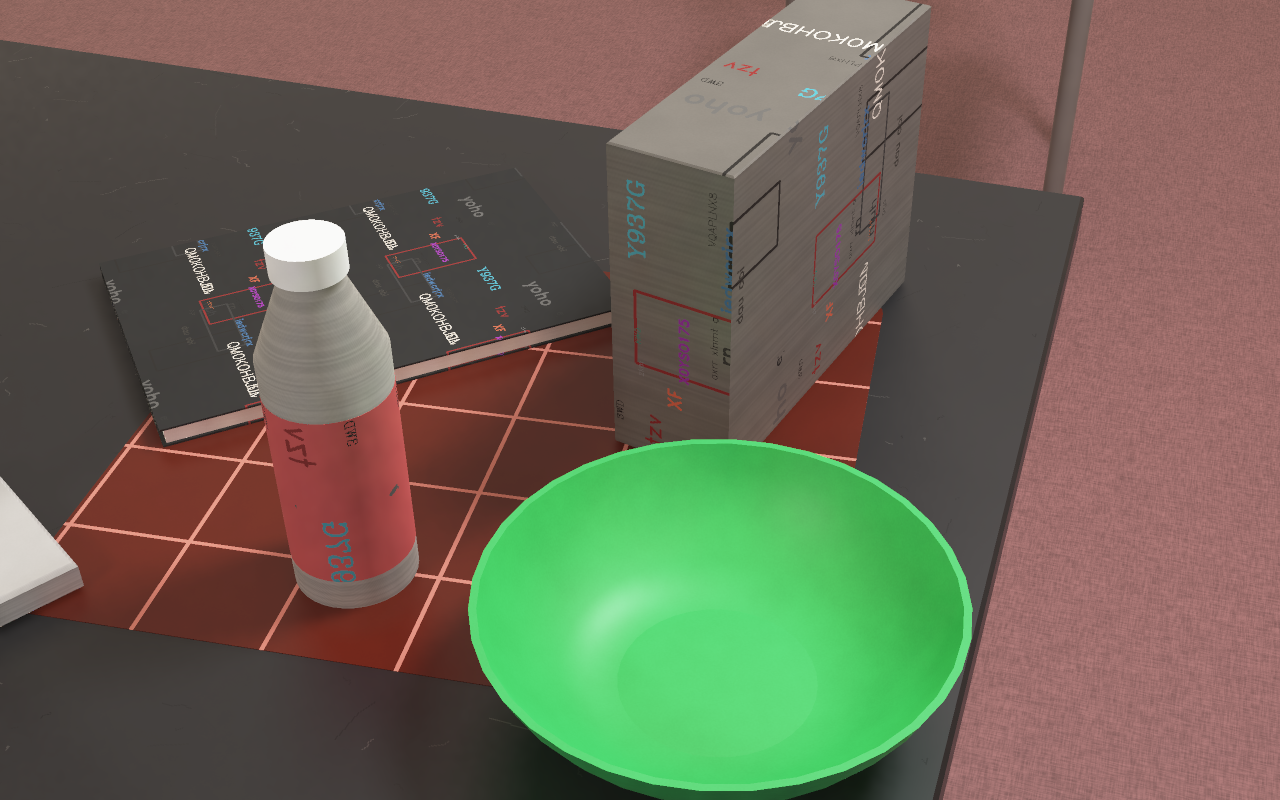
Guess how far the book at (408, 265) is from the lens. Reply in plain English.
The depth is 0.859 meters.

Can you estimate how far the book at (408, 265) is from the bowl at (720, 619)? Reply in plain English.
They're about 0.309 meters apart.

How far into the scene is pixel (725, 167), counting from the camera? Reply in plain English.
Around 0.637 meters.

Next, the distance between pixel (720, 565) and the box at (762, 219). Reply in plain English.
roughly 0.146 meters

